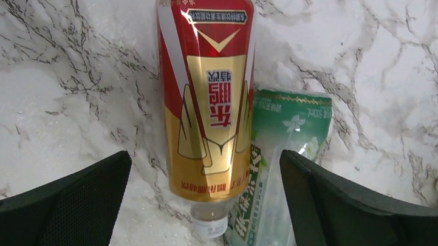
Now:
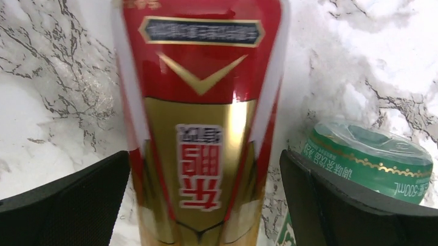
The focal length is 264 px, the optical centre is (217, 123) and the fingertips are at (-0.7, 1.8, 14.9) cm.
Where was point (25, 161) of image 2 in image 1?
[42, 131]
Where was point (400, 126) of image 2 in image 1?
[319, 90]
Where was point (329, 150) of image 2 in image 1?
[266, 97]
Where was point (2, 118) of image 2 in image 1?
[25, 95]
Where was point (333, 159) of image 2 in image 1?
[270, 101]
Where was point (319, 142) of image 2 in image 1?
[260, 94]
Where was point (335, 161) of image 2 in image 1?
[271, 102]
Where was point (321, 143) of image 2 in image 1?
[261, 94]
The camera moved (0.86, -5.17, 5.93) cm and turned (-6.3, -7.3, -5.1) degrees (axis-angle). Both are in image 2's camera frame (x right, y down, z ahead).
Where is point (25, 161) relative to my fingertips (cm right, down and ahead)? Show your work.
Match in image 1: (42, 131)
Lens distortion: small
Without the rotation = (42, 131) rotated by (6.3, 7.3, 5.1) degrees = (87, 89)
Shift in y = 89 − 161 = -72 px
Pixels from centre = 89 − 123 = -34 px
Depth = (focal length × move down − pixels from centre × move ahead) ÷ shift = (264 × (-5.17) − (-34) × 5.93) ÷ (-72) = (-1364.88 − (-201.62)) ÷ (-72) = -1163.26 ÷ (-72) = 16.2 cm
Right of the camera ≈ -12.0 cm
Down from the camera ≈ 2.4 cm
From the fingertips = (right, down, depth) − fingertips = (-12.0, 2.4, 16.2) − (-0.7, 1.8, 14.9) = (-11.3, 0.6, 1.3) cm
Would closing now pinch that exact spot? no
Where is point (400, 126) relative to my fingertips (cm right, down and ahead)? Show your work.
Match in image 1: (319, 90)
Lens distortion: small
Without the rotation = (319, 90) rotated by (6.3, 7.3, 5.1) degrees = (366, 69)
Shift in y = 69 − 126 = -57 px
Pixels from centre = 69 − 123 = -54 px
Depth = (focal length × move down − pixels from centre × move ahead) ÷ shift = (264 × (-5.17) − (-54) × 5.93) ÷ (-57) = (-1364.88 − (-320.22)) ÷ (-57) = -1044.66 ÷ (-57) = 18.3 cm
Right of the camera ≈ 12.9 cm
Down from the camera ≈ 0.2 cm
From the fingertips = (right, down, depth) − fingertips = (12.9, 0.2, 18.3) − (-0.7, 1.8, 14.9) = (13.6, -1.6, 3.4) cm
Would closing now pinch that exact spot? no
